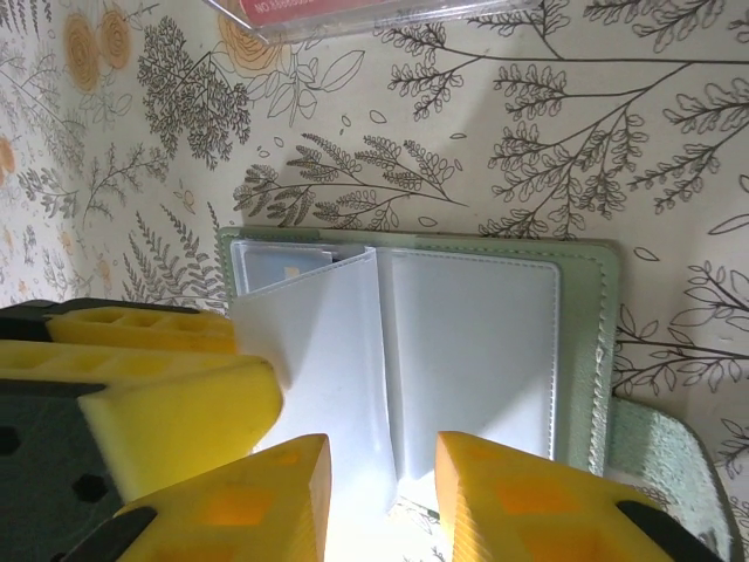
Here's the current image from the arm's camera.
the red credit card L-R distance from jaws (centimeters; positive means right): -3.8
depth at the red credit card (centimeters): 14.9
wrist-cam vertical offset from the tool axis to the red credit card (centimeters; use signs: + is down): -8.7
